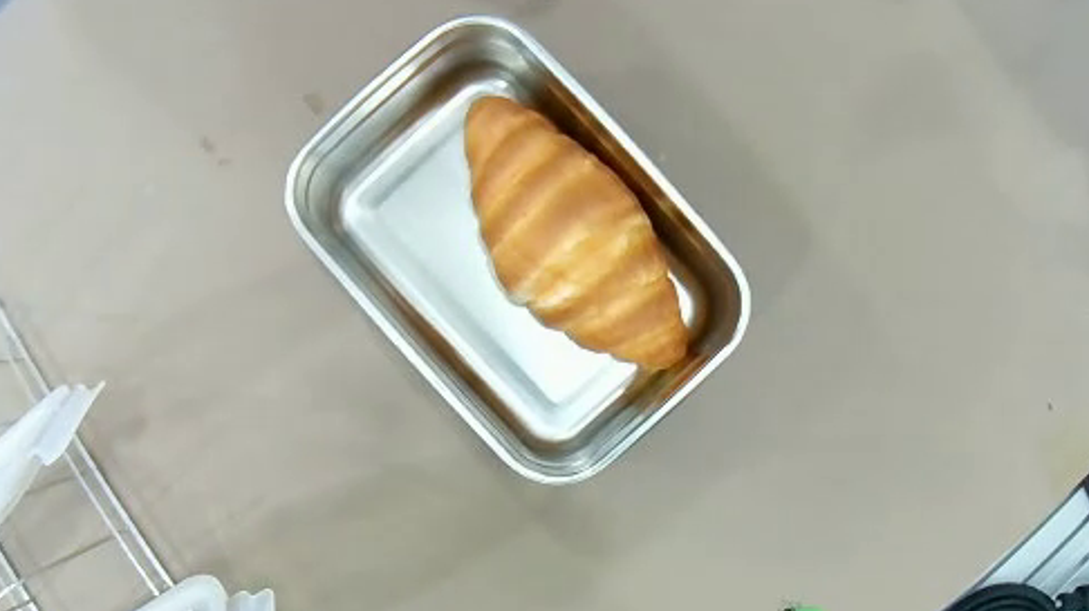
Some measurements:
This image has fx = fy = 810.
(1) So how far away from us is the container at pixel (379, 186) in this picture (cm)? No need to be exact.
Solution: Roughly 38 centimetres
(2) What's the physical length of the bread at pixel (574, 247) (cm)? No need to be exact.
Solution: Roughly 13 centimetres
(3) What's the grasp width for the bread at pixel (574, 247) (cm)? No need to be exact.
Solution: Roughly 7 centimetres
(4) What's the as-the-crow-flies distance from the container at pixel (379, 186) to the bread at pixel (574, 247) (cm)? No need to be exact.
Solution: Roughly 11 centimetres
